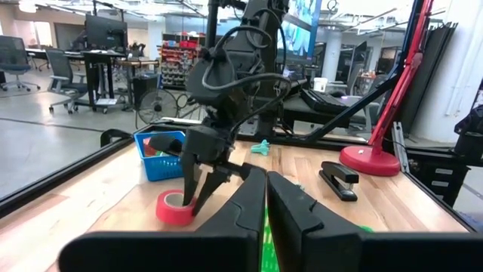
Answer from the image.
To decrease the gap between the orange-red tape roll and the stapler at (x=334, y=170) by moving only the orange-red tape roll, do I sweep it left or right in the image? Return JSON.
Answer:
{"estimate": "right"}
Suppose the right side of the image were blacked out. Would the stapler be hidden? Return JSON.
Answer:
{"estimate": "yes"}
